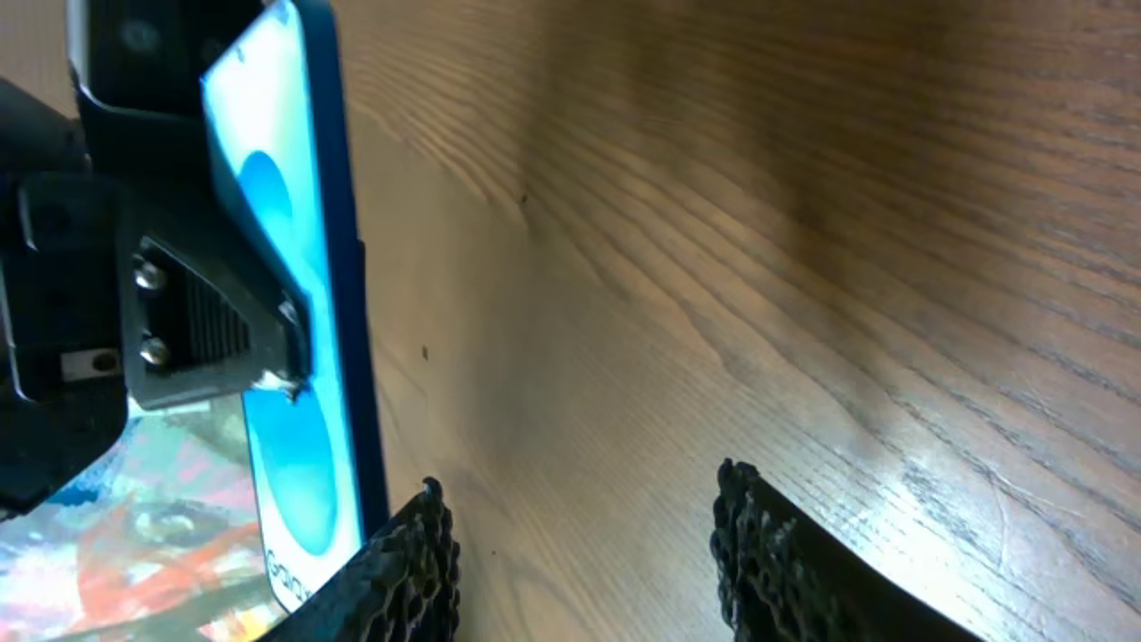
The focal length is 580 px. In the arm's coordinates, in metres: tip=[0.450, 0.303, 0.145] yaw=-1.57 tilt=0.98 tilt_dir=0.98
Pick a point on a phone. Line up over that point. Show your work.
Phone: at (271, 82)
Spot straight below the gripper: (921, 441)
Error right in the image ~ -0.056 m
Error up in the image ~ 0.085 m
Image right, in the arm's axes = (cos(yaw), sin(yaw)) = (cos(-1.57), sin(-1.57)) = (0.001, -1.000)
Image up, in the arm's axes = (-sin(yaw), cos(yaw)) = (1.000, 0.001)
Move = error right * image right + error up * image up = -0.056 * (0.001, -1.000) + 0.085 * (1.000, 0.001) = (0.085, 0.056) m
New position = tip + move = (0.450, 0.303) + (0.085, 0.056) = (0.535, 0.359) m
Length of the move = sqrt(0.085**2 + 0.056**2) = 0.102 m
Lined up before the move (within 0.02 m)? 0.102 >= 0.02, so no
